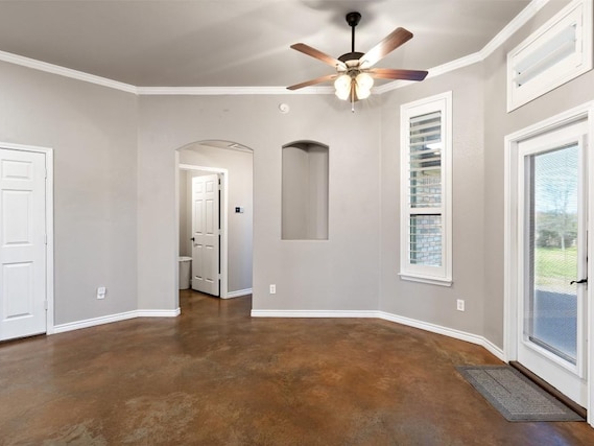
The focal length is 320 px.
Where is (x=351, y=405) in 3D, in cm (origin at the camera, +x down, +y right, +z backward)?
(130, 39, -227)

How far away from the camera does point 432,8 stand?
2.62 m

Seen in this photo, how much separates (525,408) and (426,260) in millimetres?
1814

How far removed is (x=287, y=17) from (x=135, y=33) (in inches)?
59.4

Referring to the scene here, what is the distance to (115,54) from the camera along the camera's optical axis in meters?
3.54

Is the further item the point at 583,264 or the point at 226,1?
the point at 226,1

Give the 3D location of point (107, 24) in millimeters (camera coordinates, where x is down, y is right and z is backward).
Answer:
(-1814, -1732, -3005)

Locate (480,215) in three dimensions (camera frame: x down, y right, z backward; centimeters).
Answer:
(-8, 194, -329)

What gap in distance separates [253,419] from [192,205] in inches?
182

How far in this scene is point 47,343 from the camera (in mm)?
3546

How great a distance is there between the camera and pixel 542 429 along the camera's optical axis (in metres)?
1.96

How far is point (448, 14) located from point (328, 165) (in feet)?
7.29

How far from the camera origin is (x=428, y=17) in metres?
2.73

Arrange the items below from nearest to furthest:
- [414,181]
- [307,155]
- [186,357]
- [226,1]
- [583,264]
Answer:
[583,264]
[226,1]
[186,357]
[414,181]
[307,155]

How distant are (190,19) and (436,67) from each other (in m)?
2.65

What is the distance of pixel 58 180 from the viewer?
3850 millimetres

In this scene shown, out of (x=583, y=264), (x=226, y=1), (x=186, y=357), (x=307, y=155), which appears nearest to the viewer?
(x=583, y=264)

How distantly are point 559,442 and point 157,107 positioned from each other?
5.16m

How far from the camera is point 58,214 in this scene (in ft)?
12.6

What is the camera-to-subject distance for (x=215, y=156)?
5.48 m

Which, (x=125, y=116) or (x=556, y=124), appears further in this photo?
(x=125, y=116)

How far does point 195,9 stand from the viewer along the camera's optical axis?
276 centimetres

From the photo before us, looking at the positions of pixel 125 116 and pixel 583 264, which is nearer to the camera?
pixel 583 264
